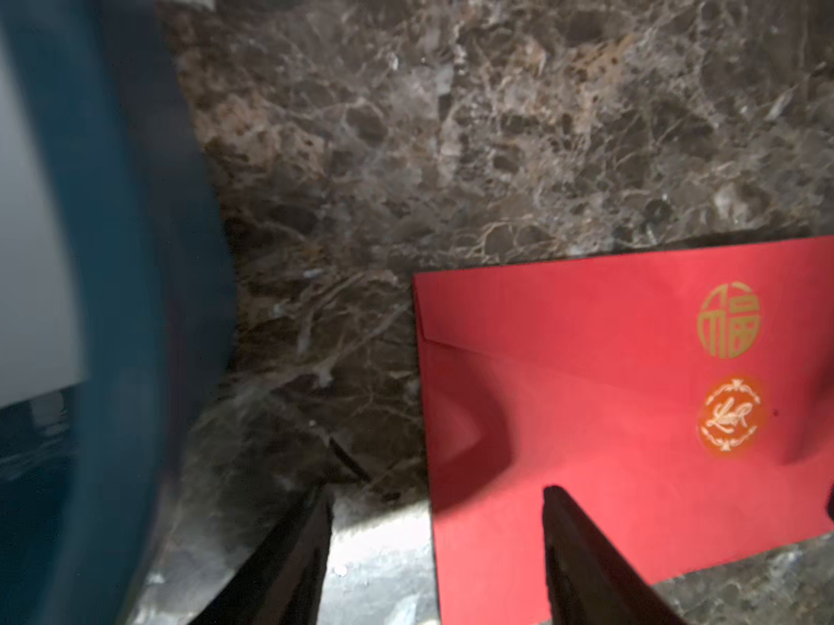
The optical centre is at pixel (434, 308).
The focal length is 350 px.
<question>Measured from the gripper fingertips, where does the red envelope sit? Use cm and the camera axes x right, y down, z forward, and give x, y, z.</question>
<answer>[8.8, -2.4, 2.5]</answer>
<question>Express the sticker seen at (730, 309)'s location in a fingertip-centered frame whose axes match the camera (x right, y down, z forward). Units: cm.</question>
<answer>[10.5, -4.9, 2.7]</answer>
